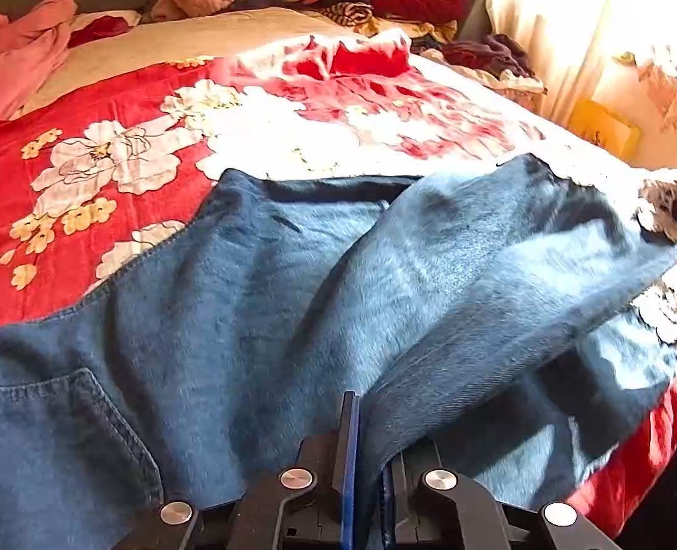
(1) What depth does the camera see the spot at (x=509, y=441) at (cm)? Number only.
Solution: 14.3
(2) Find out if the spot at (x=421, y=225) is farther than 10cm from the camera
Solution: yes
(3) distance from camera to the spot at (x=553, y=52) (cm)? Number only.
Solution: 133.4
(4) The spot at (x=607, y=313) — depth (cm)? Number only.
Solution: 11.5
(5) The spot at (x=355, y=343) or the spot at (x=518, y=26), which one's closer?
Solution: spot at (x=355, y=343)
(6) From where this photo was taken, how far away is the spot at (x=652, y=199) (cm)? Number only.
Solution: 17.4
